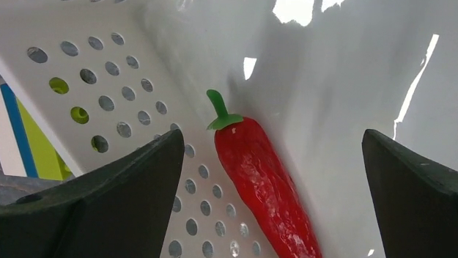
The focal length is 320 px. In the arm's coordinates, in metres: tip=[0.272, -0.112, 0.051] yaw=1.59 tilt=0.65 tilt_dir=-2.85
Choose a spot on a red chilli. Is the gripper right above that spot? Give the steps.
Red chilli: at (264, 193)
Where the gripper would land: (286, 113)
Error right in the picture ≈ -0.010 m
Error up in the picture ≈ -0.043 m
Picture right, in the arm's axes = (cos(yaw), sin(yaw)) = (cos(1.59), sin(1.59)) = (-0.019, 1.000)
Picture up, in the arm's axes = (-sin(yaw), cos(yaw)) = (-1.000, -0.019)
Move = error right × picture right + error up × picture up = -0.010 × (-0.019, 1.000) + (-0.043) × (-1.000, -0.019) = (0.043, -0.009) m
New position = tip + move = (0.272, -0.112) + (0.043, -0.009) = (0.315, -0.121) m
Length of the move = √(0.043² + (-0.009)²) = 0.044 m
Lined up (within 0.02 m)? 0.044 ≥ 0.02, so no
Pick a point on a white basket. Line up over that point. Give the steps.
White basket: at (92, 68)
Where the gripper would land: (286, 113)
Error right in the picture ≈ -0.092 m
Error up in the picture ≈ 0.031 m
Picture right, in the arm's axes = (cos(yaw), sin(yaw)) = (cos(1.59), sin(1.59)) = (-0.019, 1.000)
Picture up, in the arm's axes = (-sin(yaw), cos(yaw)) = (-1.000, -0.019)
Move = error right × picture right + error up × picture up = -0.092 × (-0.019, 1.000) + 0.031 × (-1.000, -0.019) = (-0.029, -0.093) m
New position = tip + move = (0.272, -0.112) + (-0.029, -0.093) = (0.243, -0.205) m
Length of the move = √((-0.029)² + (-0.093)²) = 0.097 m
Lined up before the move (within 0.02 m)? 0.097 ≥ 0.02, so no
